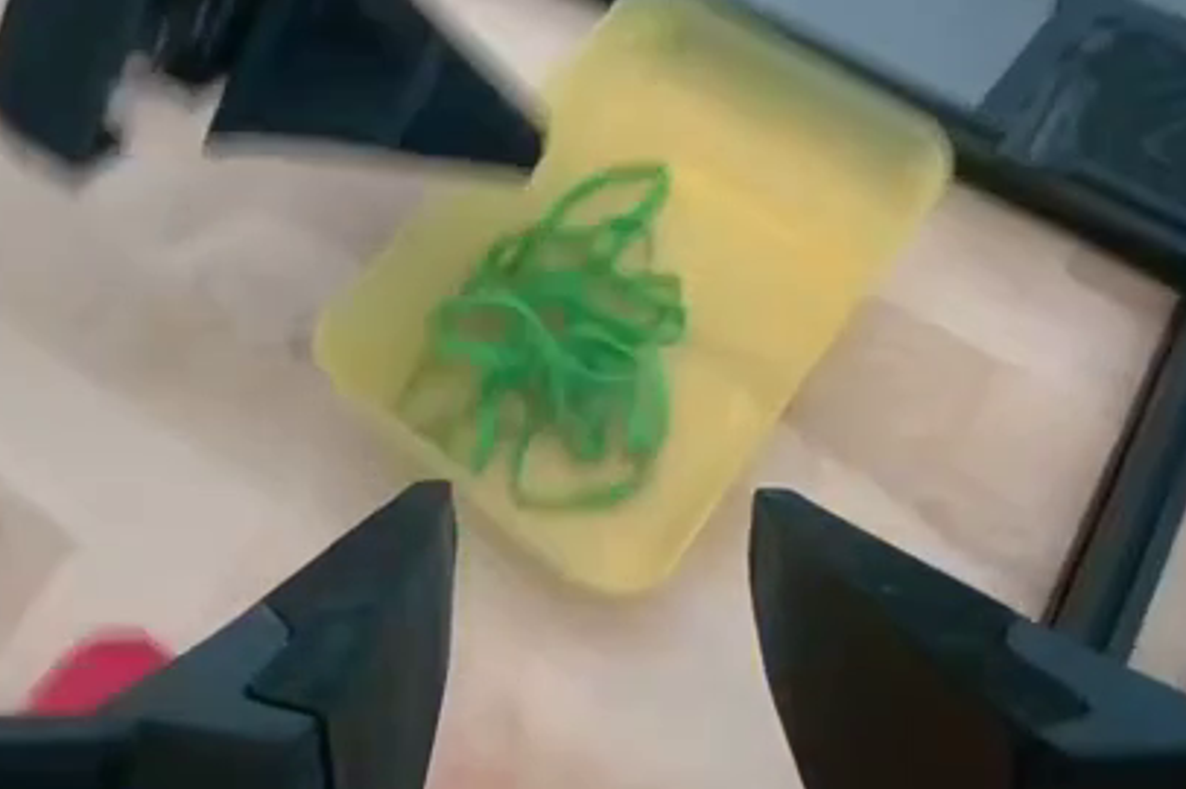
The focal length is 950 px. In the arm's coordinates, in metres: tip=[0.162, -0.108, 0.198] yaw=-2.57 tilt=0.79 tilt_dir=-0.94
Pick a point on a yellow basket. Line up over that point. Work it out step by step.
Yellow basket: at (813, 165)
Going straight down, the gripper lands at: (594, 689)
Offset right in the picture ≈ 0.087 m
Offset up in the picture ≈ 0.183 m
Picture right, in the arm's axes = (cos(yaw), sin(yaw)) = (cos(-2.57), sin(-2.57)) = (-0.841, -0.541)
Picture up, in the arm's axes = (-sin(yaw), cos(yaw)) = (0.541, -0.841)
Move = offset right × picture right + offset up × picture up = 0.087 × (-0.841, -0.541) + 0.183 × (0.541, -0.841) = (0.026, -0.201) m
New position = tip + move = (0.162, -0.108) + (0.026, -0.201) = (0.188, -0.309) m
Length of the move = √(0.026² + (-0.201)²) = 0.203 m
Lined up already (within 0.02 m)? 0.203 ≥ 0.02, so no
